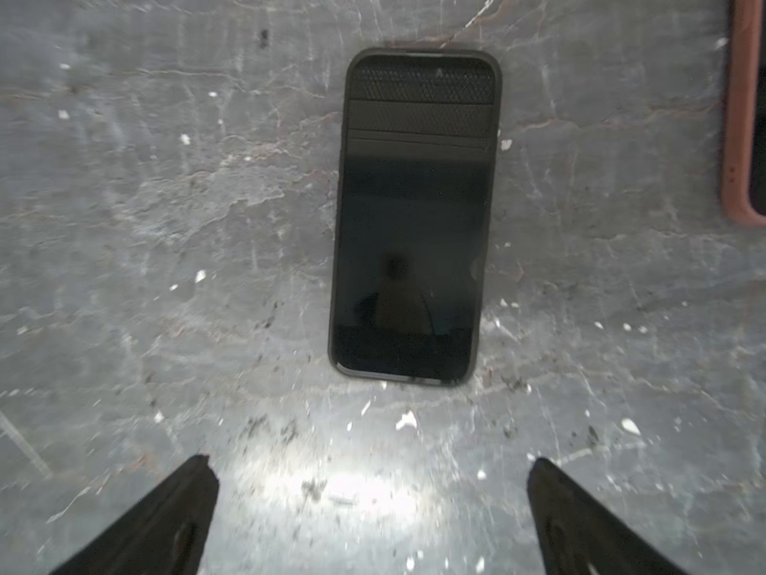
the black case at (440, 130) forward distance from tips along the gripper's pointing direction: 111 millimetres
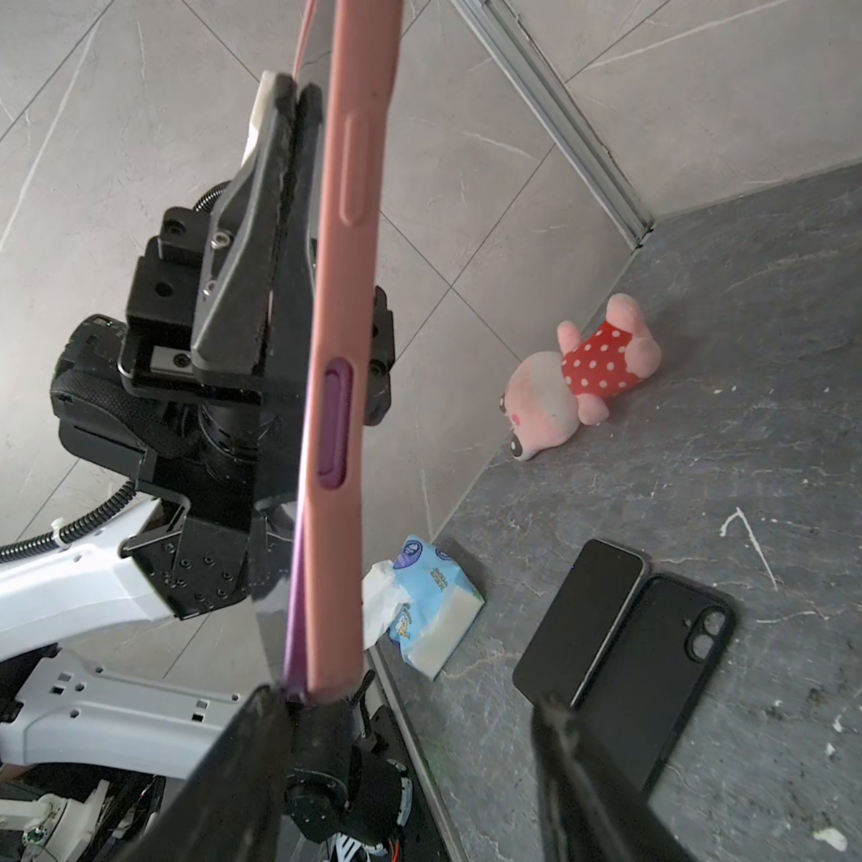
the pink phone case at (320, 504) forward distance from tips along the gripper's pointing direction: 6 millimetres
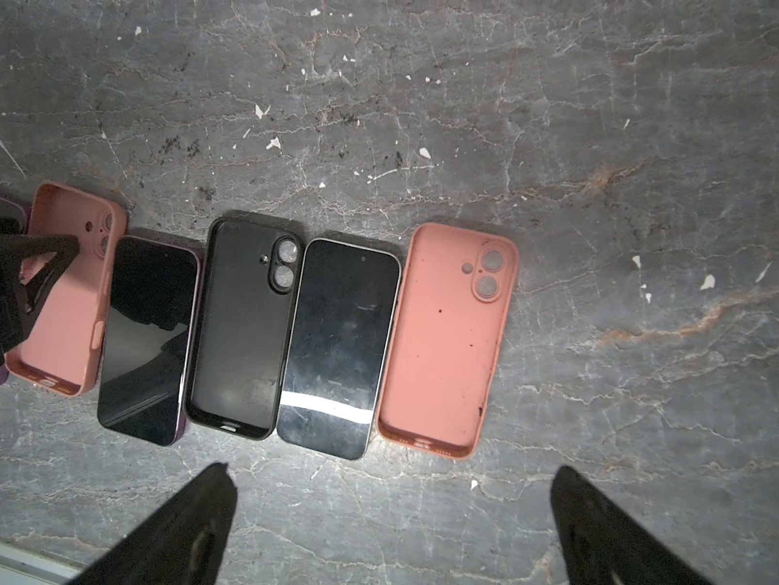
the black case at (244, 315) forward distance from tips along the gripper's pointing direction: 154 millimetres
